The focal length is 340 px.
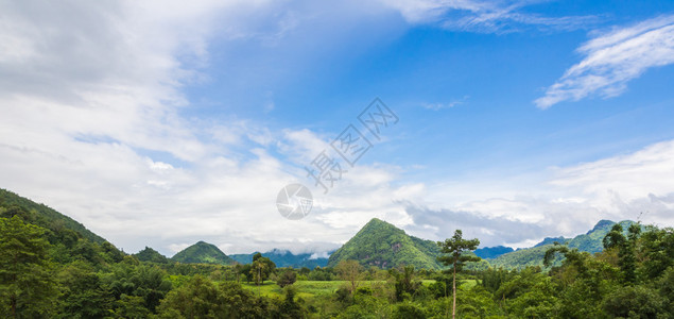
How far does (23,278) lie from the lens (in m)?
22.8

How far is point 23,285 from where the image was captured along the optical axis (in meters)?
23.2

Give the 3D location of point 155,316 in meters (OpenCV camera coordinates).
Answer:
(-17.37, 14.98, 32.66)

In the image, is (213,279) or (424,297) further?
(213,279)

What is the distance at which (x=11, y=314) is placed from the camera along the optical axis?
23.5 meters

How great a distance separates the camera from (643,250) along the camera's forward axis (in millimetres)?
27750

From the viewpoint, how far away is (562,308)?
2369 cm

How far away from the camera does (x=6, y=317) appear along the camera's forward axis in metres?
23.0

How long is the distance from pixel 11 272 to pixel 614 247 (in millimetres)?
48824

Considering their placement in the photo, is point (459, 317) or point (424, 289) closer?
point (459, 317)

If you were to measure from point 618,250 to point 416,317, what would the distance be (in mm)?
19991

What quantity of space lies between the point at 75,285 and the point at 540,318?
50.6m

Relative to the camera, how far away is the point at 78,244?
78812 mm

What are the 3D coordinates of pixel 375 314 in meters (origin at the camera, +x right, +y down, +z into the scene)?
(4.11, 16.61, 36.72)

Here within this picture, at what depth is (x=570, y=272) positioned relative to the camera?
116 ft

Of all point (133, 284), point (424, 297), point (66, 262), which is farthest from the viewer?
point (66, 262)

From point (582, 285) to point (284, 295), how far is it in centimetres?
2649

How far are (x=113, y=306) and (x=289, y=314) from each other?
78.4 feet

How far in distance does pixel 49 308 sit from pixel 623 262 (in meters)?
45.7

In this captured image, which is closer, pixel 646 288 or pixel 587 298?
pixel 646 288

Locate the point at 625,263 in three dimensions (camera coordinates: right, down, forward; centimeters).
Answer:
(2388, 856, 2823)

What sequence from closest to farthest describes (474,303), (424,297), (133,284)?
(474,303) → (133,284) → (424,297)

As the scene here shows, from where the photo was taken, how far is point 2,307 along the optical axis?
2231 centimetres
